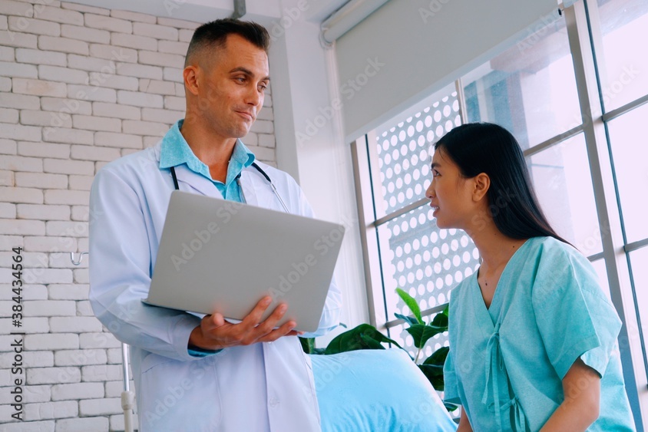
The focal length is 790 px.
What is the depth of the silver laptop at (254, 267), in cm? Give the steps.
Edges: (158, 245), (332, 282)
Real span ~ 33.2 cm
Span in the image = sqrt((332 - 158)**2 + (282 - 245)**2) = 178 px
Depth = focal length * real span / span in the image = 790 * 33.2 / 178 = 147.3 cm
